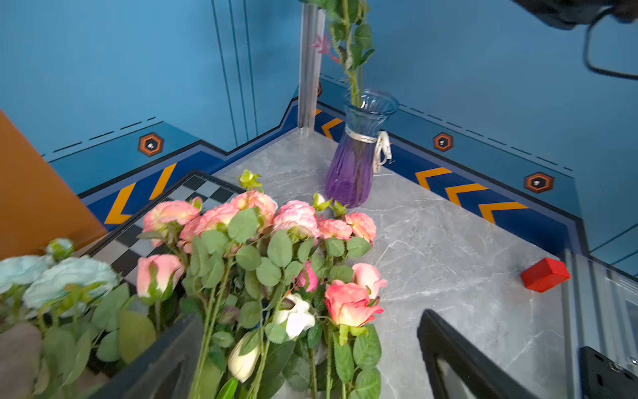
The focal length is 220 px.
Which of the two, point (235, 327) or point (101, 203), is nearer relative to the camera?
point (235, 327)

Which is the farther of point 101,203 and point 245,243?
point 101,203

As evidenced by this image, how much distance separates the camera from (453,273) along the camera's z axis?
0.43 meters

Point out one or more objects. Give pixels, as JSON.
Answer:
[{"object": "purple glass vase", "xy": [350, 169]}]

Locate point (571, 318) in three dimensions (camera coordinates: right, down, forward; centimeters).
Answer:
(45.3, 20.0, 39.0)

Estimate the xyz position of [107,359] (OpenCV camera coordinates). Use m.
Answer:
(-0.239, 0.179, 0.261)

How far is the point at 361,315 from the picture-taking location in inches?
11.85

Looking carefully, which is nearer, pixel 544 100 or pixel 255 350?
pixel 255 350

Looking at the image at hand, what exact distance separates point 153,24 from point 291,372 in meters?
0.53

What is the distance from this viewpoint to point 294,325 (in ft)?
0.95

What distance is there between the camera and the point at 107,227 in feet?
1.44

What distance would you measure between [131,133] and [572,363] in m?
0.80

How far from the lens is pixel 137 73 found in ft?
1.20

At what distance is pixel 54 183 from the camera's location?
13.65 inches

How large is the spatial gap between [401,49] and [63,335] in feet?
2.32

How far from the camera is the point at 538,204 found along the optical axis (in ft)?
1.59

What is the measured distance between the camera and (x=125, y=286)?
11.68 inches

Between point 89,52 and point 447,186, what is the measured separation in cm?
74.8
